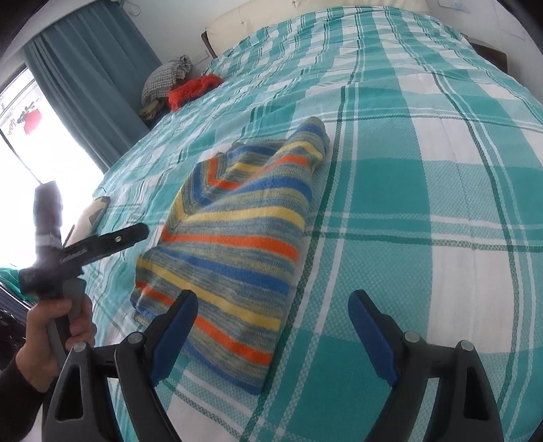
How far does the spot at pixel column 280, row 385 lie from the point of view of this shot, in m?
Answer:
0.110 metres.
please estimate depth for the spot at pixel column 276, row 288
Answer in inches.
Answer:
5.6 inches.
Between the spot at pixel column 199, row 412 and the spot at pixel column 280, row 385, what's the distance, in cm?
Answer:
7.6 centimetres.
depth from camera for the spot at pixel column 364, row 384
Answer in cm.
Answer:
9.2 centimetres.
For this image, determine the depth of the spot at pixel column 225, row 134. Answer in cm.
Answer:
37.6 centimetres.
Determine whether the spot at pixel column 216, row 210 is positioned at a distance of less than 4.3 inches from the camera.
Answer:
No.
